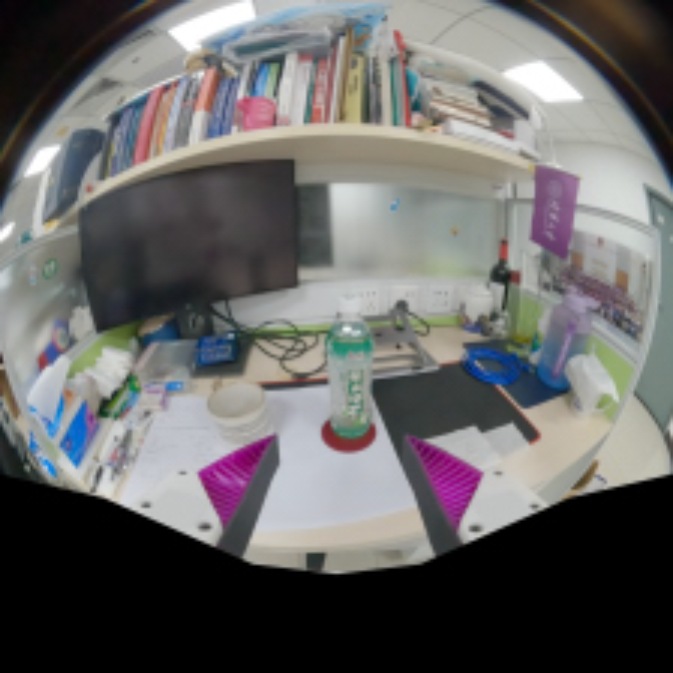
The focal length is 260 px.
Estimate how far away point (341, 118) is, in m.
0.34
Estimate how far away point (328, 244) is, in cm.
67.3
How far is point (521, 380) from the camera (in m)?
0.48
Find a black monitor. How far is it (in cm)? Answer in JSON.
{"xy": [157, 247], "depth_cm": 45.3}
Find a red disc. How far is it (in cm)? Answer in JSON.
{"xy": [331, 437], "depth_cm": 38.6}
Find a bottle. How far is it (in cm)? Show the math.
Location: (350, 341)
Endpoints: (328, 368), (371, 368)
Size in the image = 371 − 328 = 43 px
Physical size ≈ 5.2 cm
Depth = focal length × physical size ÷ size in the image = 260 × 5.2 ÷ 43 = 31.4 cm
